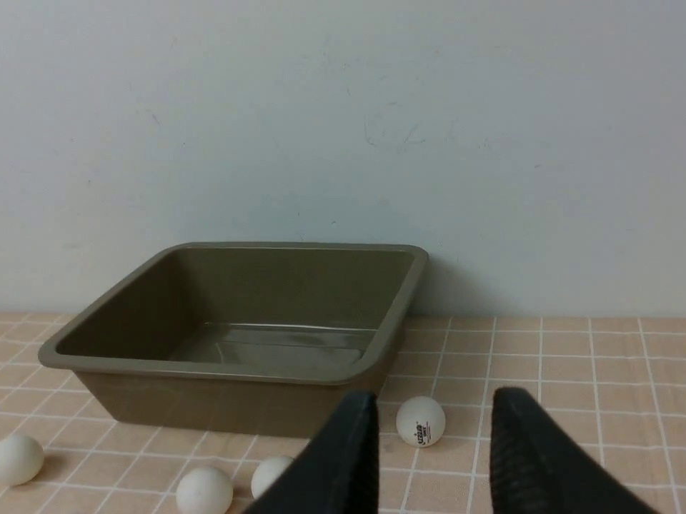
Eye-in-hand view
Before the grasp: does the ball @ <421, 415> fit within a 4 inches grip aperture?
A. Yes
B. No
A

